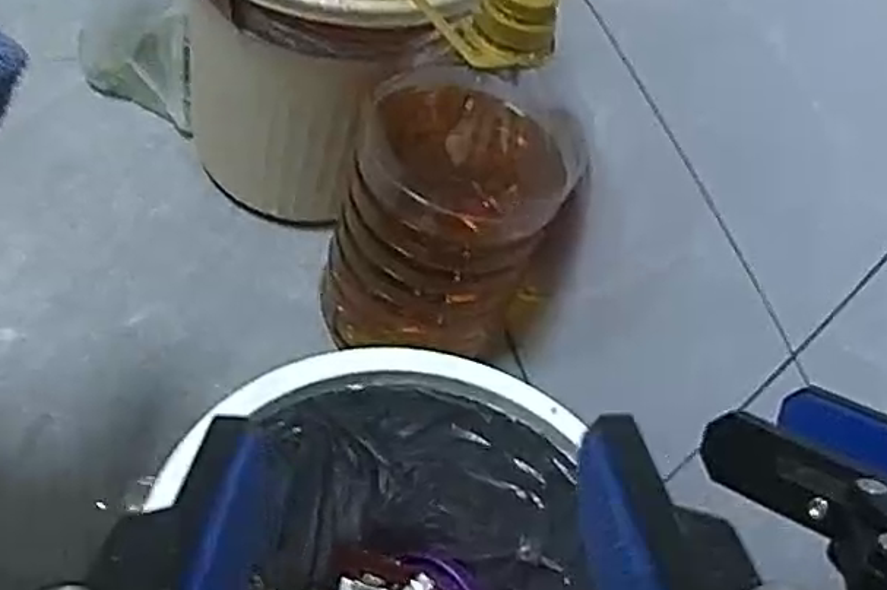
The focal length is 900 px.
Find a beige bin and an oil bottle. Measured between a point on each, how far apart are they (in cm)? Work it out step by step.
Beige bin: at (285, 66), depth: about 63.6 cm
Oil bottle: at (472, 151), depth: about 61.8 cm
Gap across the image: about 14.7 cm
Depth gap = 63.6 - 61.8 = 1.8 cm
Total distance = sqrt(gap across the image^2 + depth gap^2) = sqrt(14.7^2 + 1.8^2) = 14.8 cm
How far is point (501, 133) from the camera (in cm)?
63.3
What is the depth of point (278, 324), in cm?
74.0
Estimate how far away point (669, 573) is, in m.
0.085
